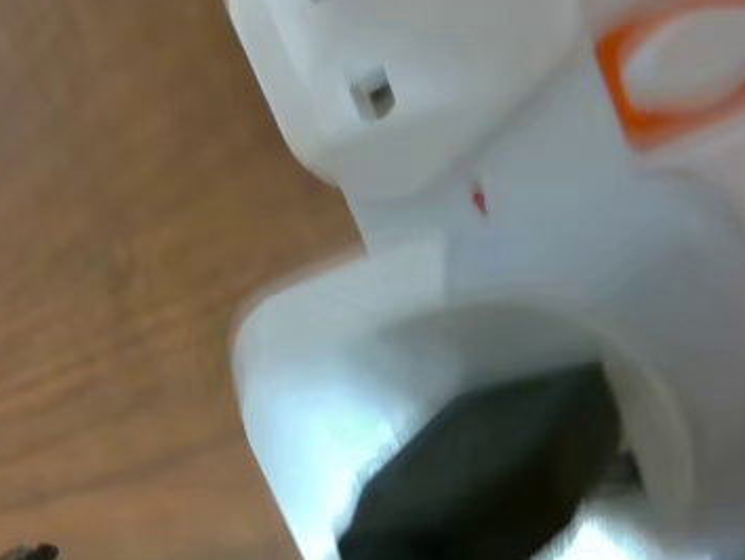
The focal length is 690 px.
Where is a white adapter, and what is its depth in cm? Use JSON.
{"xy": [403, 45], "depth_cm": 9.4}
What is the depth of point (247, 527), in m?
0.18
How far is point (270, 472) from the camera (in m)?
0.10
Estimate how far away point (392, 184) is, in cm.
10.2
